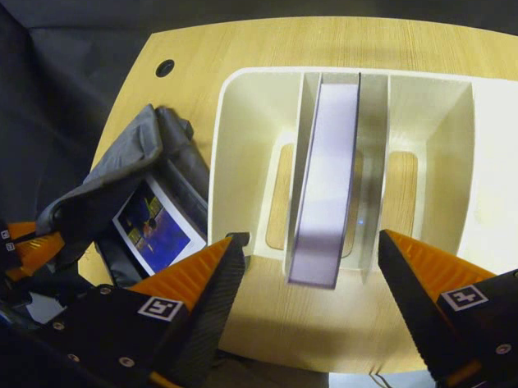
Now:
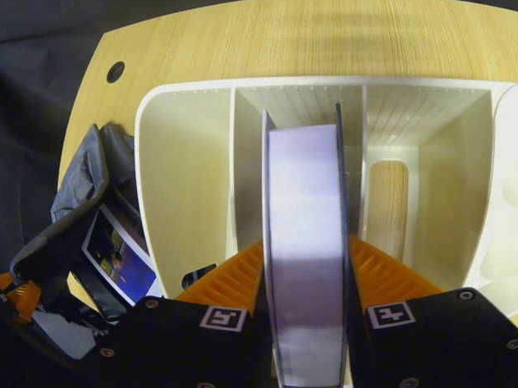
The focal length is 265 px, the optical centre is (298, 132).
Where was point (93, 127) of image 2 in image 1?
[148, 107]
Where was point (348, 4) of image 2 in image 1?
[374, 26]
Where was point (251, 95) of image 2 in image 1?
[312, 78]
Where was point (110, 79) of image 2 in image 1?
[159, 74]
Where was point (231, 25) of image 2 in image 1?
[276, 36]
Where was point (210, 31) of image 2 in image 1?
[258, 40]
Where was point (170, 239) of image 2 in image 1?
[224, 191]
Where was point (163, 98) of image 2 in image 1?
[247, 77]
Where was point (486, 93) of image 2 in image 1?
[466, 83]
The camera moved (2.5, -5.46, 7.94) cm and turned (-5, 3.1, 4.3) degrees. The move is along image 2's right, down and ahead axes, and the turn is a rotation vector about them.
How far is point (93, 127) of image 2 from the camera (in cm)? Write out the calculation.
Match in image 1: (148, 107)
Lens distortion: too large to triangulate
Estimated depth: about 34.1 cm
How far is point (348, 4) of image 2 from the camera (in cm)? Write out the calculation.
Match in image 1: (374, 26)
Lens distortion: too large to triangulate
Estimated depth: about 37.7 cm
